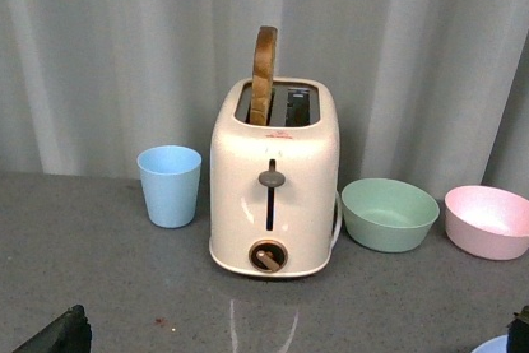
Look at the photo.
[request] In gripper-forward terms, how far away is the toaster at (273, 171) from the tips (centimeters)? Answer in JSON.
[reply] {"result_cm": 35.1}
